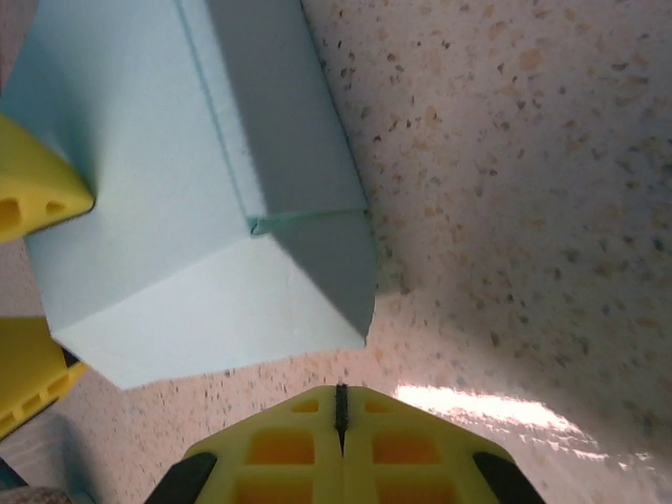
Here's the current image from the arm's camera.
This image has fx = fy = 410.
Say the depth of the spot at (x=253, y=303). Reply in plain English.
Relative to the camera, the spot at (x=253, y=303) sits at a depth of 10.3 cm.
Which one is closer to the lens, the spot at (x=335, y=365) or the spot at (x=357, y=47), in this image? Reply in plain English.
Of the spot at (x=335, y=365) and the spot at (x=357, y=47), the shallower in depth is the spot at (x=357, y=47).
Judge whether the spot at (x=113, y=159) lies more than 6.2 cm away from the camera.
Yes.
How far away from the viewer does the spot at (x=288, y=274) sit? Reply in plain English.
The depth at the spot at (x=288, y=274) is 9.3 cm.
